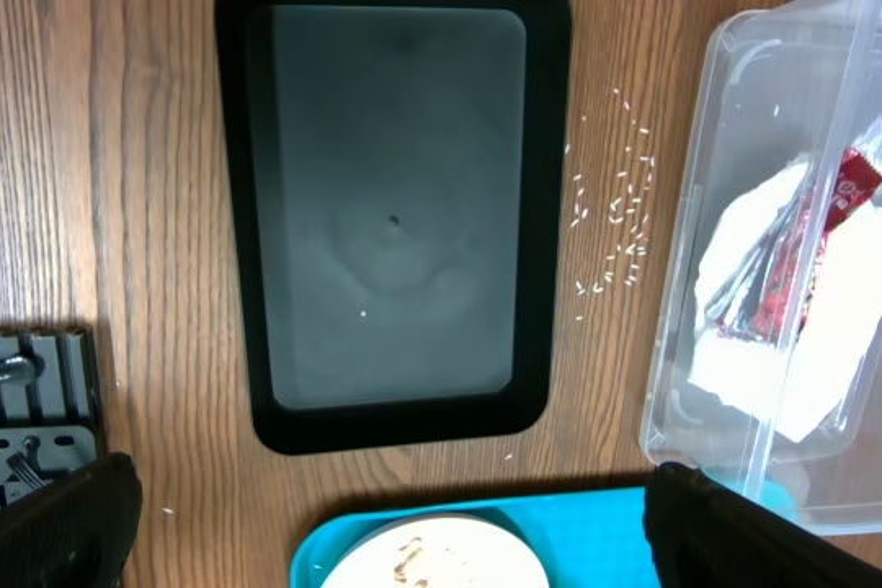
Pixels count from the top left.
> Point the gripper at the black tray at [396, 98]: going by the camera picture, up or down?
Go up.
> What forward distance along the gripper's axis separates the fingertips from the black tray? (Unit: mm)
Approx. 264 millimeters.
